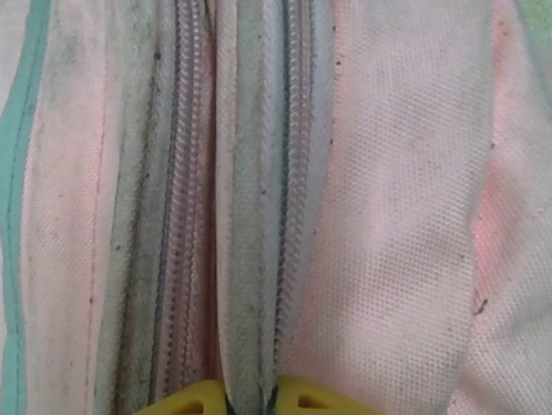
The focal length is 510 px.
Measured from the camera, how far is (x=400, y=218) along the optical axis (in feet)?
0.331

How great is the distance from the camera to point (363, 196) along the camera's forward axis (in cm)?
10.2

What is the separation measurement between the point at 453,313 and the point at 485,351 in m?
0.011

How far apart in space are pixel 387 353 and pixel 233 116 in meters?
0.053

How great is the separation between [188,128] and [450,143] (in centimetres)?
5.4

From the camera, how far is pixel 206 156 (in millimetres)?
102

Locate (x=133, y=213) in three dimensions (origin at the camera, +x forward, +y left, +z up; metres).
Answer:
(0.099, 0.029, -0.001)

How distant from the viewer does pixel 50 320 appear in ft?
0.374

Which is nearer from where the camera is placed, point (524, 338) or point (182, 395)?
point (182, 395)

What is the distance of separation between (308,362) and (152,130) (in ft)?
0.181

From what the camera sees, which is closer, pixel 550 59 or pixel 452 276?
pixel 452 276

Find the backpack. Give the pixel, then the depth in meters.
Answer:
(389, 235), 0.100 meters

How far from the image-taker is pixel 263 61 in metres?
0.089

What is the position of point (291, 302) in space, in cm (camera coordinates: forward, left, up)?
(9.1, -0.3, -1.7)

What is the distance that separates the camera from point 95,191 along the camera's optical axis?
0.110 meters

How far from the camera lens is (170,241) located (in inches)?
3.92

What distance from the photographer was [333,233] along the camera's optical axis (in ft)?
0.332
